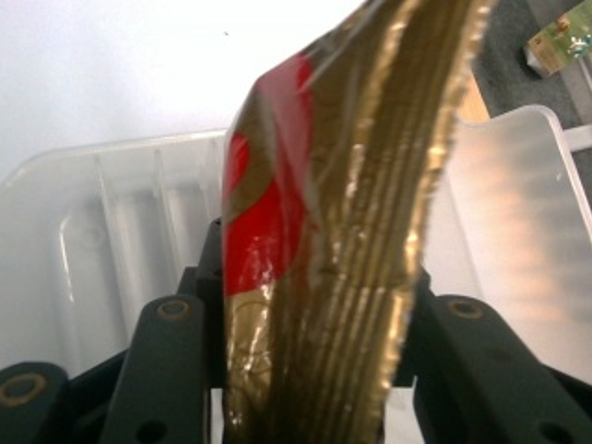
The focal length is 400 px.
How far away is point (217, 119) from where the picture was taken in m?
0.234

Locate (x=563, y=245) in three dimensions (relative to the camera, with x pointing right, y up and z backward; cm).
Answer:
(11.3, -1.0, -18.2)

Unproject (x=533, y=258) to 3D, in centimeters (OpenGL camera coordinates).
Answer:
(10.8, -1.7, -19.4)

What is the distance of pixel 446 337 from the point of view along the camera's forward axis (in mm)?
72

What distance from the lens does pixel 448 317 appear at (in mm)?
77

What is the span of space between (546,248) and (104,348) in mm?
212

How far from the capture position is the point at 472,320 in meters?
0.077

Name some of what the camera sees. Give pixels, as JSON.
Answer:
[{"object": "clear plastic bin", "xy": [54, 250]}]

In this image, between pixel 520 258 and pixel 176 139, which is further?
pixel 520 258

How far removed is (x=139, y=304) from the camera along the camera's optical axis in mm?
200

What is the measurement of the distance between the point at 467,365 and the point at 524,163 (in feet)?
0.500

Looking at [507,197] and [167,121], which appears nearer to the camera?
[507,197]

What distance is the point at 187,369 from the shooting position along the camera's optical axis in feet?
0.197

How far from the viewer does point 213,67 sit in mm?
239

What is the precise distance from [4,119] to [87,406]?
0.193m

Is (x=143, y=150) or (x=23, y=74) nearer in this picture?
(x=143, y=150)

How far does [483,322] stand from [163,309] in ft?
0.196

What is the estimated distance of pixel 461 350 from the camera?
0.224ft
